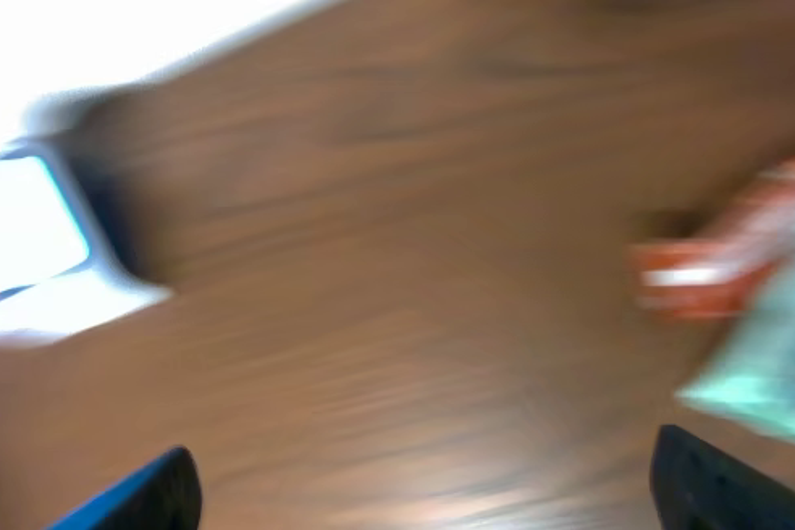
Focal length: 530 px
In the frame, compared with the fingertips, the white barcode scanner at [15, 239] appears higher.
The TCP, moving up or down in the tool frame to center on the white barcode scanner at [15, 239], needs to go 0.046m down.
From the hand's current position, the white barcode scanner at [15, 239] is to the left.
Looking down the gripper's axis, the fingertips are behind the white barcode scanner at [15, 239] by 0.263m.
